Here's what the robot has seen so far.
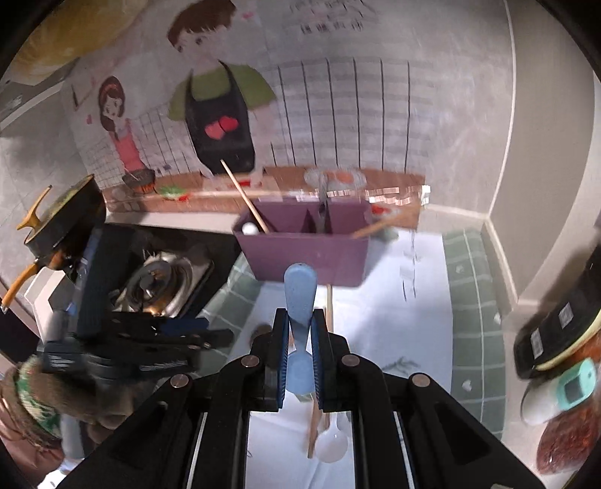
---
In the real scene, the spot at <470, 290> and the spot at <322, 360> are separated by 330 mm, point to point.
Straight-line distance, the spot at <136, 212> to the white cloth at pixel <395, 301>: 867 mm.
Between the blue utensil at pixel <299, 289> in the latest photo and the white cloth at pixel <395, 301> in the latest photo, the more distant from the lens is the white cloth.
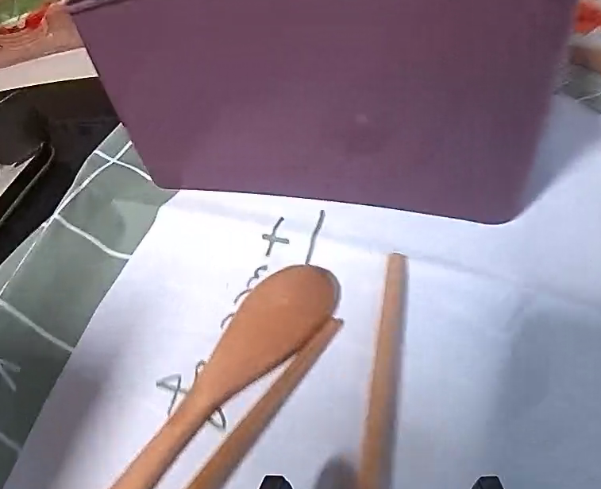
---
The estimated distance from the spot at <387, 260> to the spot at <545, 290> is 61 mm.
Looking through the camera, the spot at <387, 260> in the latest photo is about 182 mm away.
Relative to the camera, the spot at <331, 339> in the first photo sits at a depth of 92 mm.
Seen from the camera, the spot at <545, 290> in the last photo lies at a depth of 162 mm.
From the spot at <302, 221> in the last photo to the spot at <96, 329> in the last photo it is 97 mm.
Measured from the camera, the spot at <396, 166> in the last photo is 182 mm away.
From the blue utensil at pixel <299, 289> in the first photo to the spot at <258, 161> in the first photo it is 398 mm.
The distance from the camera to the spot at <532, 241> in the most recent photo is 178 mm.
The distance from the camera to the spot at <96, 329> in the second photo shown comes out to 191 mm.
